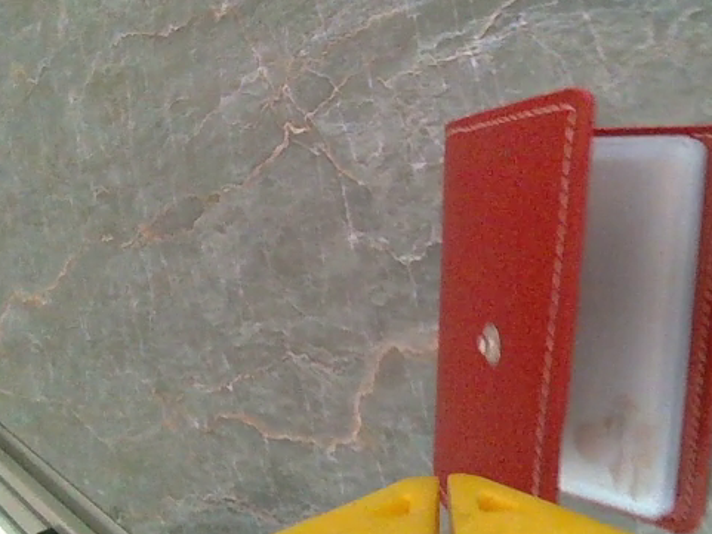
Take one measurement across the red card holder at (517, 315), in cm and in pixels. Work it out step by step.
Real size ≈ 10.2 cm
Opposite edges: (582, 497), (663, 127)
Size in pixels = sqrt((663 - 582)^2 + (497 - 127)^2) = 379 px
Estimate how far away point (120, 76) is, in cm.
29.9
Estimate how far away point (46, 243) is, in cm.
37.7
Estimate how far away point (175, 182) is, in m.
0.278
